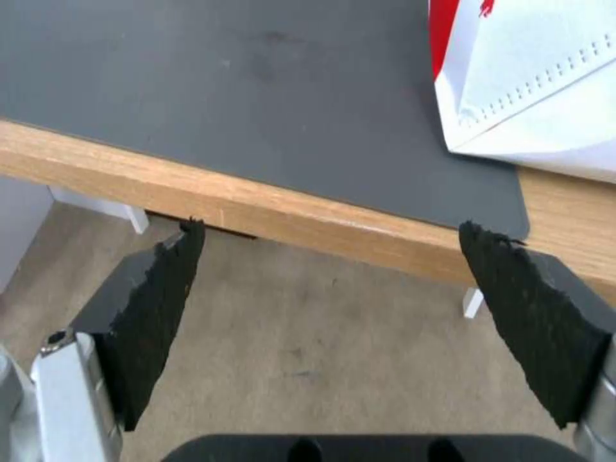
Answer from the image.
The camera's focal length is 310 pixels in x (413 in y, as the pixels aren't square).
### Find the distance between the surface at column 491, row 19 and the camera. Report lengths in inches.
7.3 inches

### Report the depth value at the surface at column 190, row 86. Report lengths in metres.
0.293 metres

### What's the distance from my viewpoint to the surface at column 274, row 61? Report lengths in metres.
0.326 metres

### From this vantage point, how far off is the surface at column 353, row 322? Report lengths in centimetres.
103.3 centimetres

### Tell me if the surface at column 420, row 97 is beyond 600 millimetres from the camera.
no

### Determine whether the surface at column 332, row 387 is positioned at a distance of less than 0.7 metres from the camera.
no

